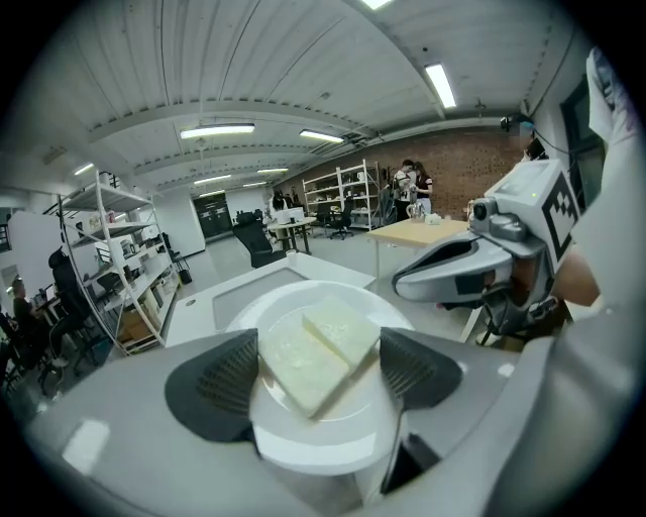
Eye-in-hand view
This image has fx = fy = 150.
In this image, the depth of the point at 331,225 is roughly 3.68 m.
The point at 380,213 appears at a camera distance of 3.67 m.
The distance from the camera to the point at 361,197 is 3.55 m.
Of the pair the point at 203,150 and the point at 393,230, the one farther out is the point at 203,150.
From where the picture was taken, the point at 421,136 is about 2.41 m away.
In this image, the depth of the point at 231,137 is roughly 2.31 m.
